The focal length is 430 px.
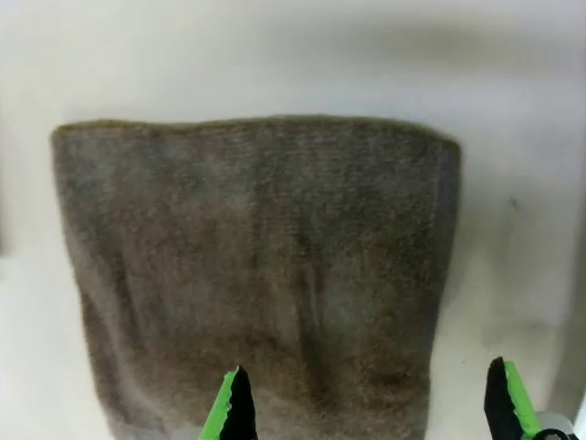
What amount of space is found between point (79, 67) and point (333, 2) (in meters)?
0.107

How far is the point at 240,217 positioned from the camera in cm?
14.9

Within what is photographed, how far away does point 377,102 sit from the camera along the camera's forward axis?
0.446 feet

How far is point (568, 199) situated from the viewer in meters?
0.126

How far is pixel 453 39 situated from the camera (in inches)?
4.88

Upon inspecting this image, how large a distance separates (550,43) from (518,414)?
111 millimetres

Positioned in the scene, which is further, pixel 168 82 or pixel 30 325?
pixel 30 325

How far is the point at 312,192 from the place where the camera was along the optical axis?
140mm

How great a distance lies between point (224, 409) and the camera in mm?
104

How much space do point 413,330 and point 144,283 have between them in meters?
0.107

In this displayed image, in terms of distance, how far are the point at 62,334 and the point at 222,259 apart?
0.390ft

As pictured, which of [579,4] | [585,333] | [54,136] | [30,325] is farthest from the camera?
[30,325]

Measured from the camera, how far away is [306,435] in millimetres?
162

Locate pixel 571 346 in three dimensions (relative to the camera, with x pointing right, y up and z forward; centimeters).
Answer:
(10.7, -4.6, 13.7)

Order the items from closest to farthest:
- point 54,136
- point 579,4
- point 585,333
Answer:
point 579,4 < point 585,333 < point 54,136

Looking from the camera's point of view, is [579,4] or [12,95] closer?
[579,4]

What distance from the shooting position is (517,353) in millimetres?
144

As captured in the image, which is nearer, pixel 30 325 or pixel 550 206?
pixel 550 206

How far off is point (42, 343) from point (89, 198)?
10.9 cm

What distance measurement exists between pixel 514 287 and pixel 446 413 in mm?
61

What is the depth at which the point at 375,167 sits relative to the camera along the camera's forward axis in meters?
0.133

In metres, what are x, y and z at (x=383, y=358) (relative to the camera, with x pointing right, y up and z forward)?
(0.033, -0.050, 0.149)

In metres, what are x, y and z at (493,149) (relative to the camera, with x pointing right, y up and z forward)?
(0.065, 0.024, 0.130)
